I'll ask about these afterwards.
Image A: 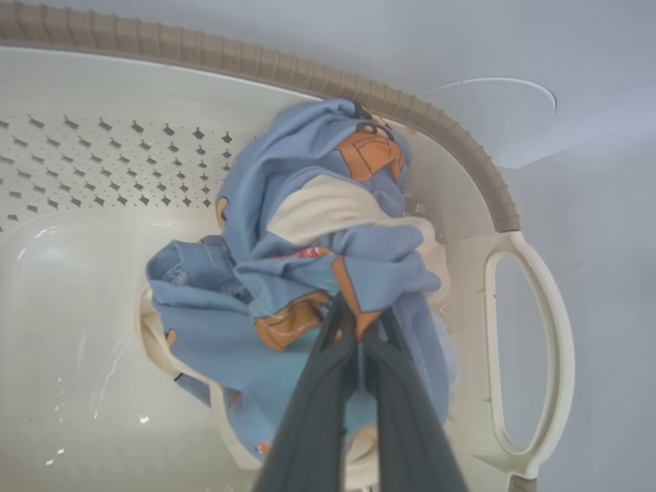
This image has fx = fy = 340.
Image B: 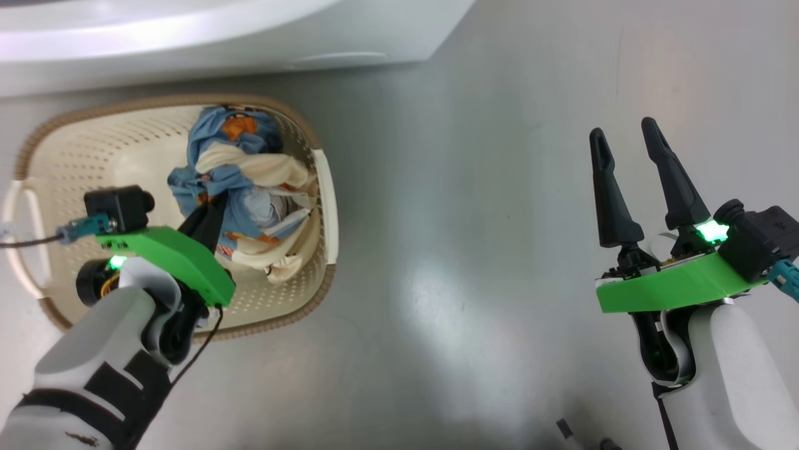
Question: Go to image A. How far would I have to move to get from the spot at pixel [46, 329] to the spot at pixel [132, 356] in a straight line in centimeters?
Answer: 5.0 cm

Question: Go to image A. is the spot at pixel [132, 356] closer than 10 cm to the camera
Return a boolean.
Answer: false

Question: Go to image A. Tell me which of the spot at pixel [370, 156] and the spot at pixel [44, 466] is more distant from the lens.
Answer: the spot at pixel [44, 466]

